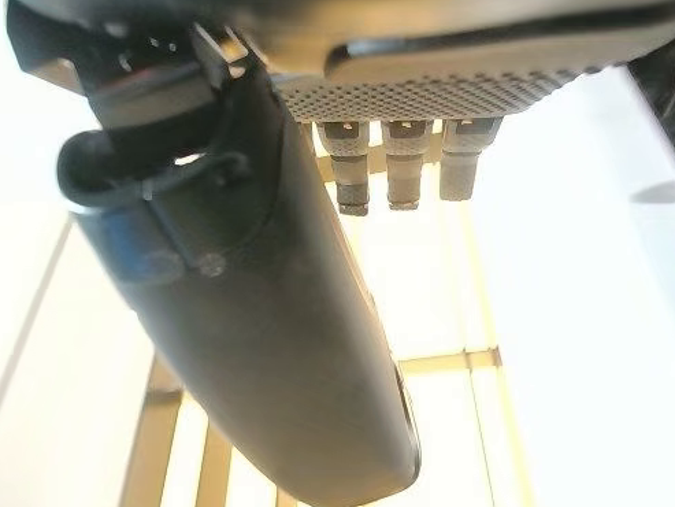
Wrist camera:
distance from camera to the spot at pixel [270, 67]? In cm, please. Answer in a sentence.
The spot at pixel [270, 67] appears at a camera distance of 5.6 centimeters.
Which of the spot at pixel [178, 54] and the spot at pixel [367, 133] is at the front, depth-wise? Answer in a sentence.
In this photo, of the spot at pixel [178, 54] and the spot at pixel [367, 133], the one closer to the camera is the spot at pixel [178, 54].
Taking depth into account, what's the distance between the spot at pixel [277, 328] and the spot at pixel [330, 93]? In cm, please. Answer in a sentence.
The distance of the spot at pixel [277, 328] from the spot at pixel [330, 93] is about 4.4 centimeters.
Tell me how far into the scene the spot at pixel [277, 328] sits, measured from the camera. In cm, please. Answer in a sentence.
The spot at pixel [277, 328] has a depth from the camera of 5.7 centimeters.
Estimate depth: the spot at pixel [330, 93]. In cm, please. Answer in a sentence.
The distance between the lens and the spot at pixel [330, 93] is 7.7 centimeters.
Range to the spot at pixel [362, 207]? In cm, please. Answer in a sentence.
The camera sees the spot at pixel [362, 207] at a depth of 18.6 centimeters.
